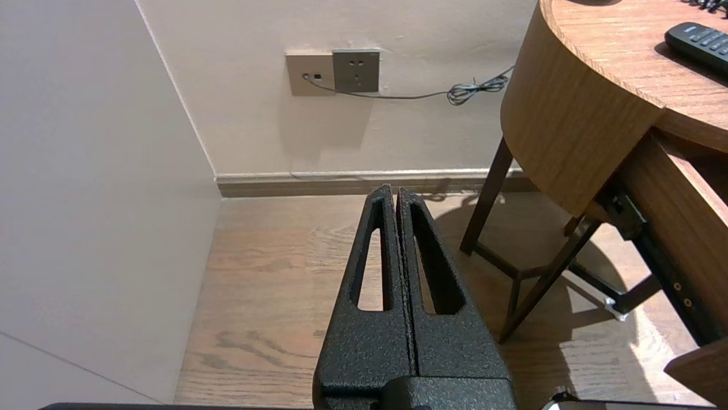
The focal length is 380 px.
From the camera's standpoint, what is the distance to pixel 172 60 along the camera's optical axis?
0.644 meters

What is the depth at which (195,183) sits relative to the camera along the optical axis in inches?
29.97

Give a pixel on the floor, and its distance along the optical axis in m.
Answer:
(270,287), 0.773 m

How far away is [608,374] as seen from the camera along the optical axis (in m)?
0.674

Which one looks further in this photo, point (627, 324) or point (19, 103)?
point (627, 324)

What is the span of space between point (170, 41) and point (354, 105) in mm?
332

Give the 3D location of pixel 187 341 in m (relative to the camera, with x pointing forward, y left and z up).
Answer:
(0.697, 0.333, -0.257)

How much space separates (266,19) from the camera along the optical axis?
1.973ft

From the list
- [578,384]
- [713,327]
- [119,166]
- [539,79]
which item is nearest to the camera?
[713,327]

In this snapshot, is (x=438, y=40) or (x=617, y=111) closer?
(x=617, y=111)

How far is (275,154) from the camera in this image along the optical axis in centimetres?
83.0

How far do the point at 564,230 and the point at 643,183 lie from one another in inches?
23.09

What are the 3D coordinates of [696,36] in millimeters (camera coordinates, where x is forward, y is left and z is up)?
(335, -298, 151)

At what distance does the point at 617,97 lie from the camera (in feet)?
1.052

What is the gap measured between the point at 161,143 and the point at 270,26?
0.266 metres

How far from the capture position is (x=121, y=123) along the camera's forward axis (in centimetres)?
51.6

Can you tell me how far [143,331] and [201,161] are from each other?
0.370 metres

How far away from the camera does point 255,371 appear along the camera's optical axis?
0.668 metres
